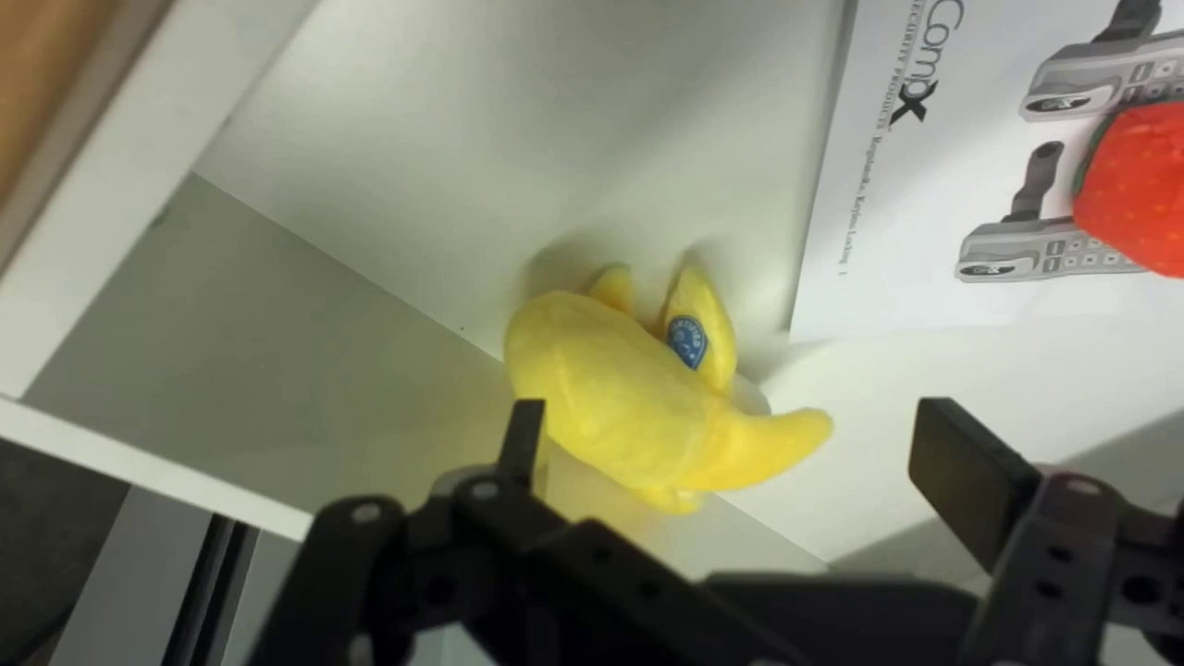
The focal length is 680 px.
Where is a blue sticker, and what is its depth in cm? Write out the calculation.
Position in the image: (686, 341)
Opposite edges: (671, 321), (703, 354)
Size in pixels = √((703 − 671)² + (354 − 321)²) = 46 px
Physical size ≈ 1.6 cm
Distance = focal length × physical size ÷ size in pixels = 680 × 1.6 ÷ 46 = 23.7 cm
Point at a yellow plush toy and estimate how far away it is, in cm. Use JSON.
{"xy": [610, 389], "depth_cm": 20.8}
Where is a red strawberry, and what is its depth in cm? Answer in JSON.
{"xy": [1139, 191], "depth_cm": 19.8}
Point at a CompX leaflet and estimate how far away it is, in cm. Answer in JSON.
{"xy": [846, 250], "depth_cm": 24.1}
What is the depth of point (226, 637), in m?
0.476
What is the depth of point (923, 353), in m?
0.284
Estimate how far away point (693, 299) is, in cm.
23.1
